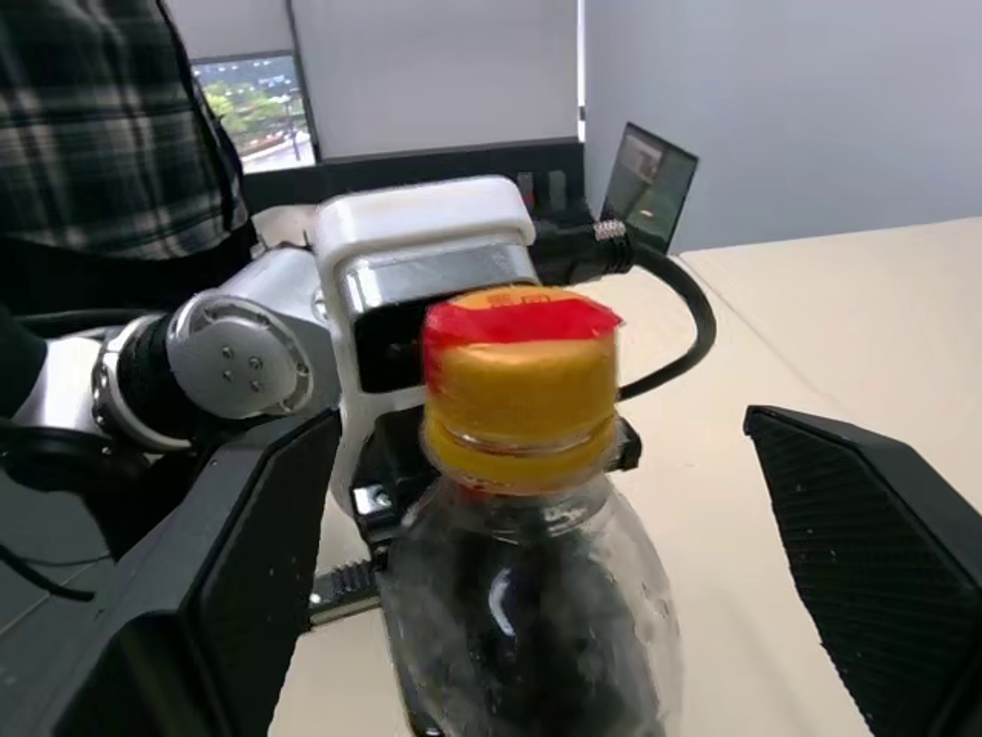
the yellow cap, width
Give it in centimetres.
=> 2.5
Which of the bottle and the yellow cap is at the front, depth-wise?
=> yellow cap
